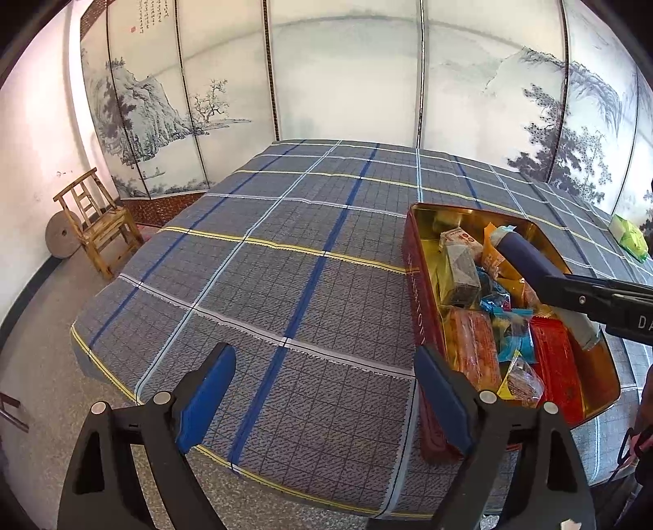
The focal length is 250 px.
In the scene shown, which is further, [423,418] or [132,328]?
[132,328]

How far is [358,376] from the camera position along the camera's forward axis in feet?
0.552

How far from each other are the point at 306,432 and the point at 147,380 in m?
0.140

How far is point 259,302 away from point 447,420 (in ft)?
0.608

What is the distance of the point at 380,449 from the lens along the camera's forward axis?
0.129 m

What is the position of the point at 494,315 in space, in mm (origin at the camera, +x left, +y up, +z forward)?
(-143, -32, 176)

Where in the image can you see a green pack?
(629, 239)

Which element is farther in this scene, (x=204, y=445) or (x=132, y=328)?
(x=132, y=328)

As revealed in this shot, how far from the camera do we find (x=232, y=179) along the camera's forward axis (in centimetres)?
45.0

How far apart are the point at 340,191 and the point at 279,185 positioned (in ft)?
0.359

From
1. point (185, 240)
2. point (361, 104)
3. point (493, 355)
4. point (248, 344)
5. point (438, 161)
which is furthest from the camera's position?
point (361, 104)

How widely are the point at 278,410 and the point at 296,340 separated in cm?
5.9

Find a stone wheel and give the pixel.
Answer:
[61,237]

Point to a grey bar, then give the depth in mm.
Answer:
(461, 273), 186 mm

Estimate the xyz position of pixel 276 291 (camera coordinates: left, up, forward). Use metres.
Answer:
(0.045, -0.013, 0.230)

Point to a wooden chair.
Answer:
(98, 224)

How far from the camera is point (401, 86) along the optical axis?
569mm

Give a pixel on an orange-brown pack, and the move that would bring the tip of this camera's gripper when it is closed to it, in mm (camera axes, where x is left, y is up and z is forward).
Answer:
[474,347], offset (-109, -16, 24)

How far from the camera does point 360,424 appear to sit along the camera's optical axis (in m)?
0.143

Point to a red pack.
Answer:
[555,363]

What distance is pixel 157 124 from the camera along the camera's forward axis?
889 mm

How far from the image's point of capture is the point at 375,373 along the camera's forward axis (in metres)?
0.170

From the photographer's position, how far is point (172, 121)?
0.883 meters
